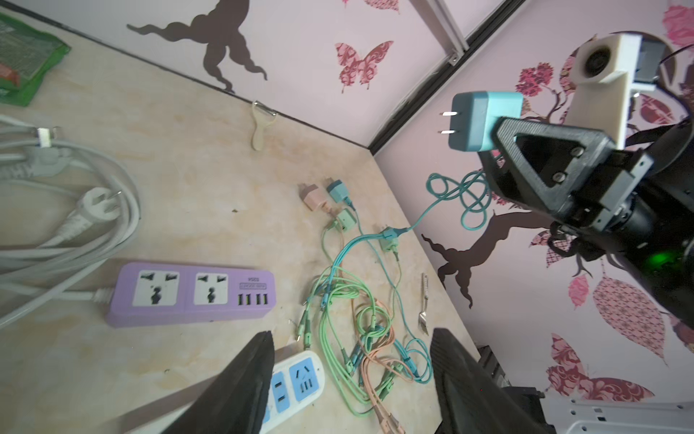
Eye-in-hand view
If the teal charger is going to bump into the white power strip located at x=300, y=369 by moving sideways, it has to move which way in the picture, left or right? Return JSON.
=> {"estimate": "left"}
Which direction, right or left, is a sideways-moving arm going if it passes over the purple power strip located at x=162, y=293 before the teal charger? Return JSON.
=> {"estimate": "right"}
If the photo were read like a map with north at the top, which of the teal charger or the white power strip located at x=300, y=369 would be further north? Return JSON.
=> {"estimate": "the teal charger"}
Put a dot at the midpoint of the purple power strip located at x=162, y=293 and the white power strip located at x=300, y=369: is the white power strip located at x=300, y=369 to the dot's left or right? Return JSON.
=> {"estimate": "right"}
